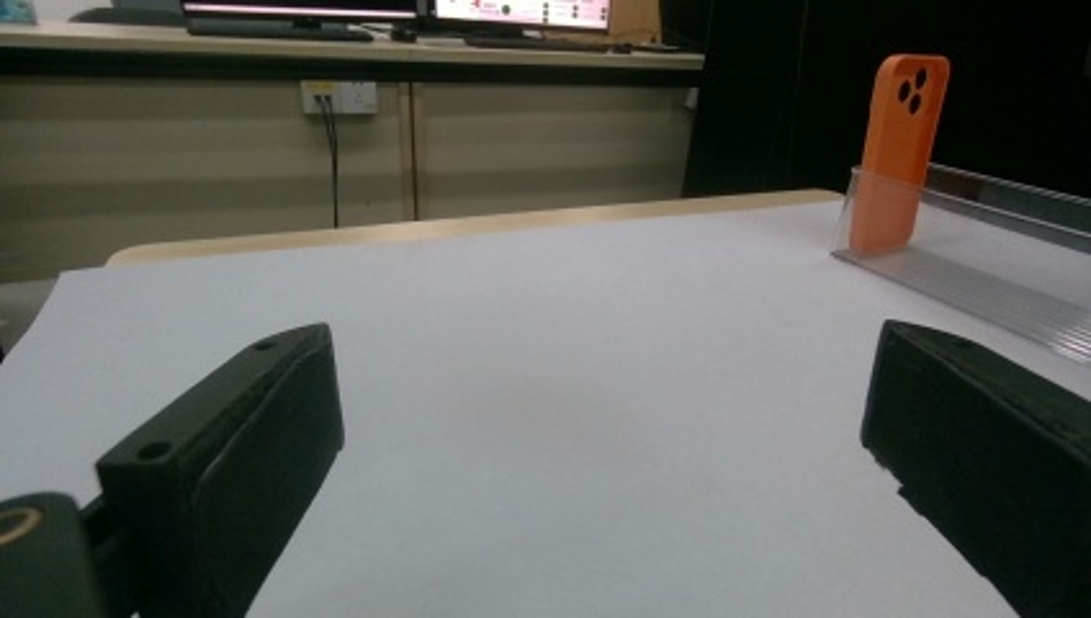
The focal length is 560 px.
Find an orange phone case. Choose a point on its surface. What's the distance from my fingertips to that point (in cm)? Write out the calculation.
Where the fingertips would meet: at (593, 346), depth ≈ 11.4 cm
Orange phone case: at (912, 81), depth ≈ 42.2 cm
Ahead = object depth - fingertip depth = 42.2 - 11.4 = 30.8 cm
Right of the fingertips ≈ 26.9 cm
Down from the fingertips ≈ -18.1 cm
Total distance = √(ahead² + right² + down²) = √(30.8² + 26.9² + (-18.1)²) = 44.7 cm
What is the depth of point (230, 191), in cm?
133.0
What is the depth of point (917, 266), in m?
0.409
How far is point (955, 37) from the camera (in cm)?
104.1
